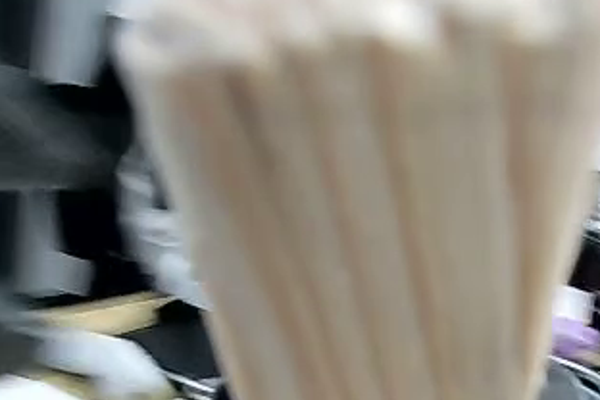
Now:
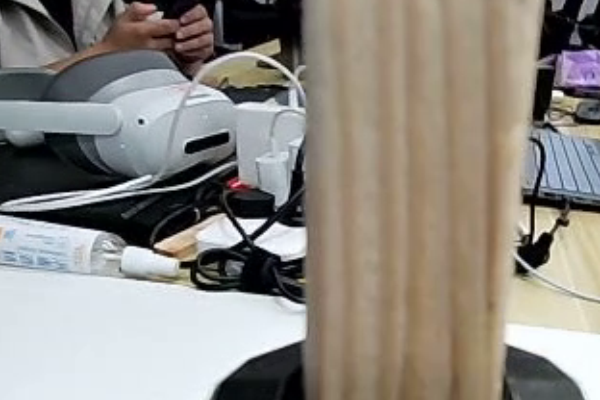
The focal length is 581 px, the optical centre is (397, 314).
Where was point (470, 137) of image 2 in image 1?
moved
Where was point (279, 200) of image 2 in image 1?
out of view
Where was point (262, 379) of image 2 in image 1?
on the gripper
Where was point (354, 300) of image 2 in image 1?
moved
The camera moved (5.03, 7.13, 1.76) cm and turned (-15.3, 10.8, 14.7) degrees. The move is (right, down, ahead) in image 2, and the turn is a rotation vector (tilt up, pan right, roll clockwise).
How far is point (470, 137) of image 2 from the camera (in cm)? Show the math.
In image 1: it moved, so can't triangulate
Depth ≈ 6.1 cm
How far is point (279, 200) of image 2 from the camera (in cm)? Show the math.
In image 1: out of view, so can't triangulate
Depth ≈ 52.9 cm
